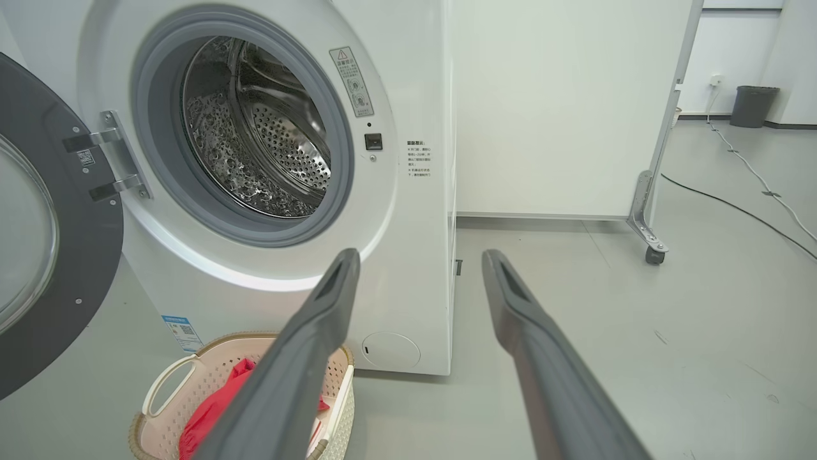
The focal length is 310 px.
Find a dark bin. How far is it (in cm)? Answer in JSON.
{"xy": [747, 110], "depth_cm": 223.1}
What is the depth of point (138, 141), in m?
0.44
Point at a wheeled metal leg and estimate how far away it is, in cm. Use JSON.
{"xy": [656, 248], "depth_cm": 84.9}
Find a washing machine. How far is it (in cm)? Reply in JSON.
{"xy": [228, 128], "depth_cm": 74.1}
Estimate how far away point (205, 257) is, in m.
0.52
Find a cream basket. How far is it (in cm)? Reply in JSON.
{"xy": [157, 425], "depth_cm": 42.0}
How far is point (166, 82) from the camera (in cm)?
43.1
